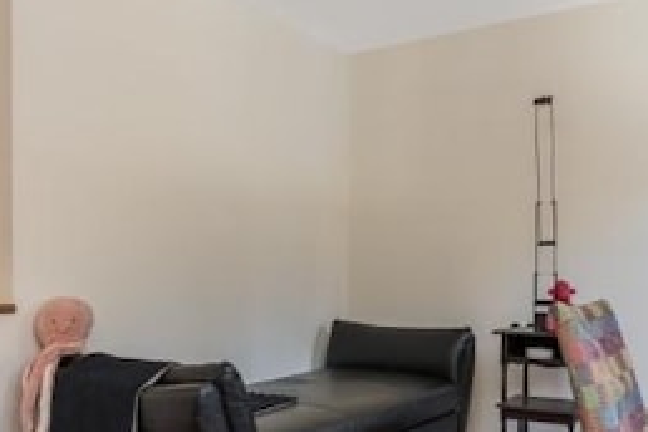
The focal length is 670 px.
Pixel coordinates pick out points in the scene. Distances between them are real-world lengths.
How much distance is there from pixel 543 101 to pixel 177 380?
250 centimetres

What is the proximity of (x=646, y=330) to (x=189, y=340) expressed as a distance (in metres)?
2.30

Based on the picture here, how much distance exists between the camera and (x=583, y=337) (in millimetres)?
1418

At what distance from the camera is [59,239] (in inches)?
112

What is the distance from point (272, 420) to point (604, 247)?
1.98 meters

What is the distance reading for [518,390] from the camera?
11.9 ft

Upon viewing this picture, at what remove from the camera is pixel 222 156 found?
3.65 meters

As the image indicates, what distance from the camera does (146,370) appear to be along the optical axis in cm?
235

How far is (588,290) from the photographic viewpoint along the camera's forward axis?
3.41 m

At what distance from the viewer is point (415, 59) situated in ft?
14.0

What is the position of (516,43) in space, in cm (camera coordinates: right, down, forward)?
(110, -94, 384)

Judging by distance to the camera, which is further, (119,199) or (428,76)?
(428,76)

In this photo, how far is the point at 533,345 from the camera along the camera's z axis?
3.33m

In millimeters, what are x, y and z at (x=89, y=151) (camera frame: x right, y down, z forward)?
(-952, -240, 2999)

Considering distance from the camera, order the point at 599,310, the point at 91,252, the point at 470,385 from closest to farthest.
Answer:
the point at 599,310 → the point at 91,252 → the point at 470,385

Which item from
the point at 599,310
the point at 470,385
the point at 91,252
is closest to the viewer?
the point at 599,310

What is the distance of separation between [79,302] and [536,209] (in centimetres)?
235

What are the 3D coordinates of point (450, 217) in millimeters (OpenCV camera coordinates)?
(775, 24, 3991)

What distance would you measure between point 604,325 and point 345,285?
115 inches

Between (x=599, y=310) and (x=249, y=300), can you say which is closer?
(x=599, y=310)

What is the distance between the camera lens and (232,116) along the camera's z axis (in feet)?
12.2

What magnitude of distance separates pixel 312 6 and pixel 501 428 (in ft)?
8.14

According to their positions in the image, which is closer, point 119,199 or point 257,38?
point 119,199
